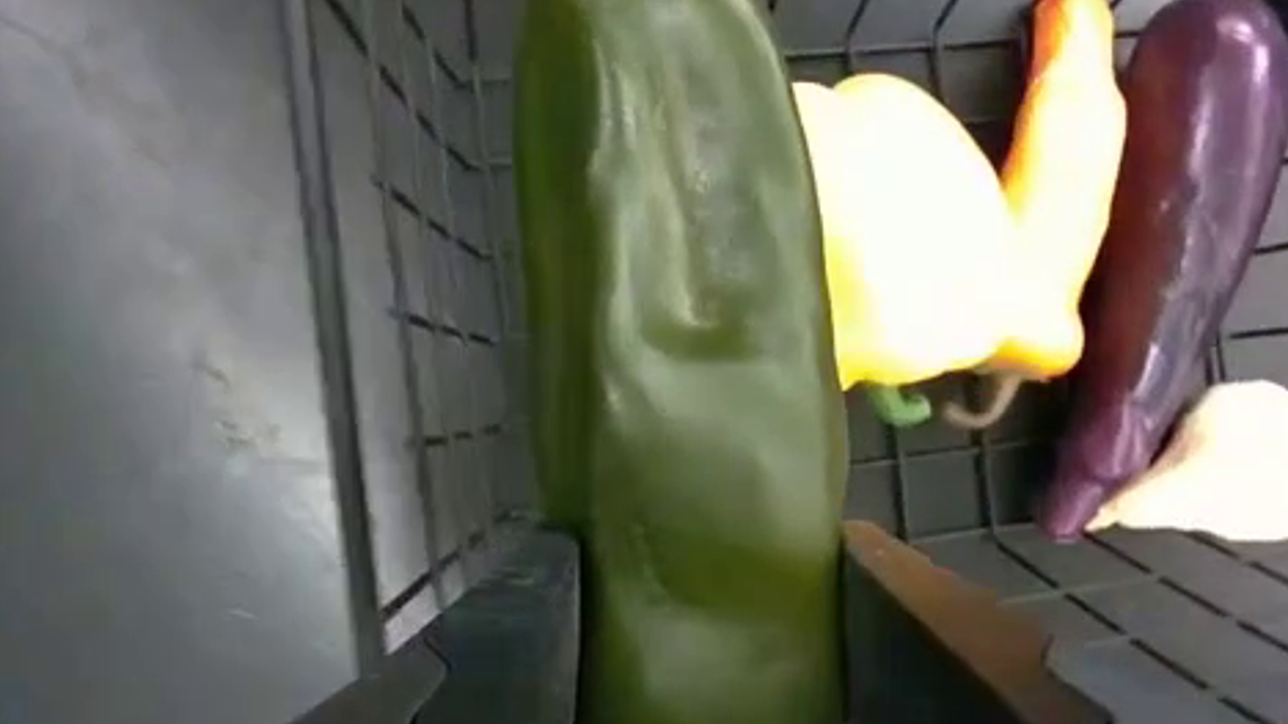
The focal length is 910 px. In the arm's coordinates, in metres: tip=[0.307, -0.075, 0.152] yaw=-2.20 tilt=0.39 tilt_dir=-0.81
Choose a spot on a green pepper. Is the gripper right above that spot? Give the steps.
Green pepper: pixel (681, 370)
Spot straight below the gripper: (725, 574)
Error right in the picture: about -0.006 m
Error up in the picture: about 0.024 m
Picture right, in the arm's axes = (cos(yaw), sin(yaw)) = (cos(-2.20), sin(-2.20)) = (-0.589, -0.808)
Picture up, in the arm's axes = (-sin(yaw), cos(yaw)) = (0.808, -0.589)
Move = error right * picture right + error up * picture up = -0.006 * (-0.589, -0.808) + 0.024 * (0.808, -0.589) = (0.023, -0.009) m
Goal = tip + move = (0.307, -0.075) + (0.023, -0.009) = (0.330, -0.084) m
Distance to move = sqrt(0.023^2 + (-0.009)^2) = 0.025 m
Lined up (within 0.02 m)? 0.025 >= 0.02, so no
